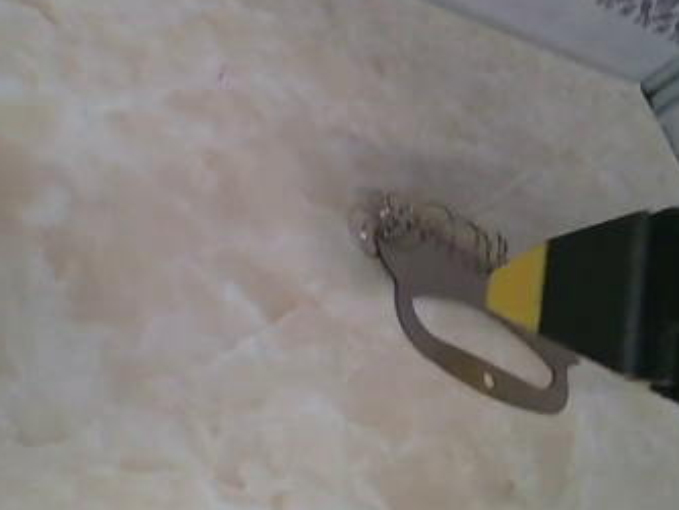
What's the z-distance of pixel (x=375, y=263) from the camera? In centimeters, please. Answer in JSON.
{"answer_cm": 40.4}

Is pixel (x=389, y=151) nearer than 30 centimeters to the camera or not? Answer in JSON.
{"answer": false}

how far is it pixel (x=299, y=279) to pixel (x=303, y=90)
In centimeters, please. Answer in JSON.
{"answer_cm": 12.6}

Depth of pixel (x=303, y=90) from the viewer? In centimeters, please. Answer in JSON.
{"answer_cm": 43.8}

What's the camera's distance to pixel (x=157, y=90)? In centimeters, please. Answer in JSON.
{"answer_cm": 36.5}

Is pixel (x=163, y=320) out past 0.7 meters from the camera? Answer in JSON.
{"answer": false}

